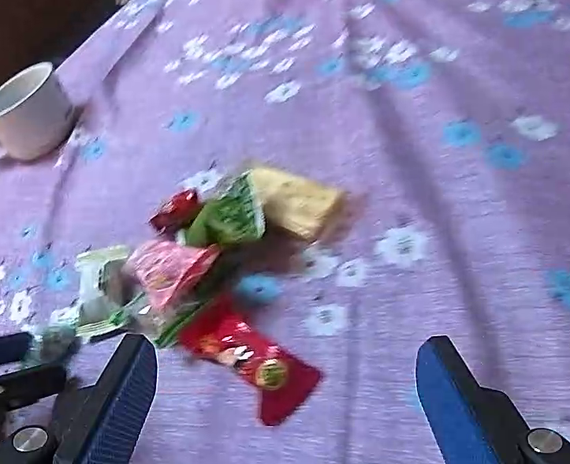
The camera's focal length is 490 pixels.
1. Pixel (x=471, y=394) and pixel (x=304, y=19): how much farther off is the second one? (Unit: centimetres) Round it.
36 cm
2. Estimate the distance between the camera and pixel (x=393, y=352). (Unit: centimetres) Round it.
21 cm
3. What distance is pixel (x=15, y=41) from the camera at? (Unit: centimetres) Round it.
126 cm
4. In three-dimensional space, how far apart are pixel (x=471, y=394) and pixel (x=304, y=19)? (Unit: centimetres) Round it.
44 cm
5. Pixel (x=417, y=32) vs pixel (x=307, y=141), which is nearer the lens?
pixel (x=307, y=141)
6. How much distance separates the camera from pixel (x=507, y=41)? (Unit: centimetres) Round it.
33 cm
7. Determine the distance from pixel (x=15, y=41) to pixel (x=307, y=141). (Unit: centimetres) Round it.
138 cm
8. Now find how far pixel (x=393, y=352) is from pixel (x=507, y=41). (Unit: centimetres) Round it.
27 cm
